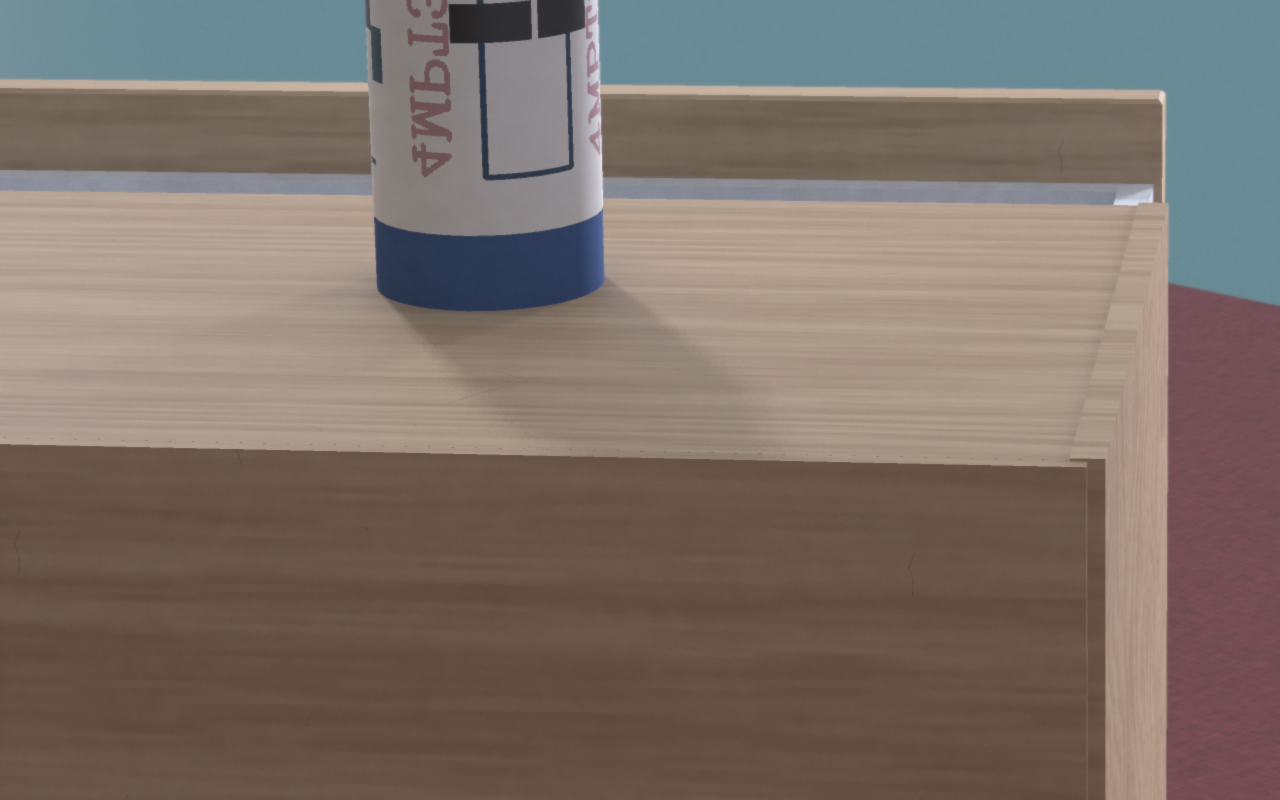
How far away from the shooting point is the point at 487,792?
2.881 ft

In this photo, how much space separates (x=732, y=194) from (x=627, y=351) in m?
0.256

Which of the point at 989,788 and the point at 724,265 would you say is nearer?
the point at 989,788

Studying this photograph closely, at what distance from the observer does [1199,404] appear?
6005 mm

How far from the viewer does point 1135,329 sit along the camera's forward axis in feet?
3.048

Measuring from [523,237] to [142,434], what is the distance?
0.106 meters

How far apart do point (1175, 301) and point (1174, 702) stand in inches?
62.69

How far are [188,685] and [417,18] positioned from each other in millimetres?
143

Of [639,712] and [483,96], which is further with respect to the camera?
[483,96]

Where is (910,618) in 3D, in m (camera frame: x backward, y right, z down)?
(-0.857, 0.047, 0.038)

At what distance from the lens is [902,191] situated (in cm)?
117.0

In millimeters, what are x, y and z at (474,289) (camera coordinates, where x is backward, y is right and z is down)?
(-955, -32, -21)

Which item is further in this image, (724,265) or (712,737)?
(724,265)

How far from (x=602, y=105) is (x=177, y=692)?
334mm

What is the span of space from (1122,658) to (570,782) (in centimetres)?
10.6

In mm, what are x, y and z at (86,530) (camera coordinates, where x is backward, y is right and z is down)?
(-877, -98, 23)

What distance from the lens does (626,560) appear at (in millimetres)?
862

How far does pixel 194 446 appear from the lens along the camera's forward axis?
87.0 cm

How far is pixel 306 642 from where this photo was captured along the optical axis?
2.873 feet

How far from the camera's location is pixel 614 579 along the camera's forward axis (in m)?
0.863

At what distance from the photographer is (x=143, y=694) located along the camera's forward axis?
34.78 inches
